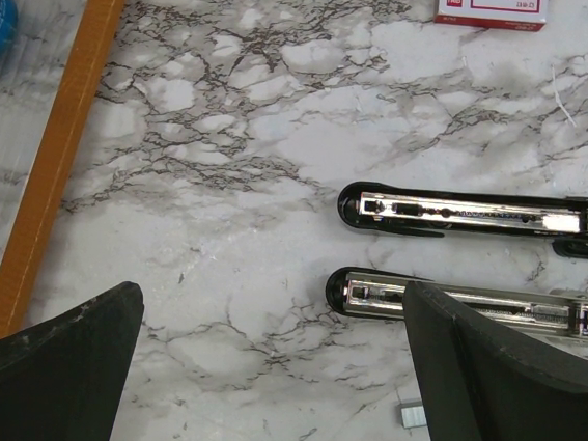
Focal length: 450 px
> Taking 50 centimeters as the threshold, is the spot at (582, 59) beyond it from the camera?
no
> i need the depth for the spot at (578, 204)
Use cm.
25.1 centimeters from the camera.
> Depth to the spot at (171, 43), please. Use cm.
Close to 29.4 centimeters.
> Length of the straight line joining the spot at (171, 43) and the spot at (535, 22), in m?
Just about 0.230 meters.
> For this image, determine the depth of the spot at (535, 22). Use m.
It's 0.280 meters away.
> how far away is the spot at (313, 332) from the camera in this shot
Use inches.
It's roughly 10.7 inches from the lens.
